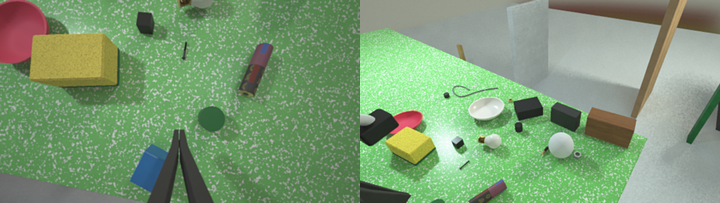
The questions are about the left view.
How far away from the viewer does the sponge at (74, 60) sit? 0.148 m
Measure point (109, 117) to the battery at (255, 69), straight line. 0.206 m
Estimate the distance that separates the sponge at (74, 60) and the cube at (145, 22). 0.098 m
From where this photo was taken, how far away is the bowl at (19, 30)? 0.192 m
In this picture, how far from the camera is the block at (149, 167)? 0.141 m
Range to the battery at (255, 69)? 0.165 m
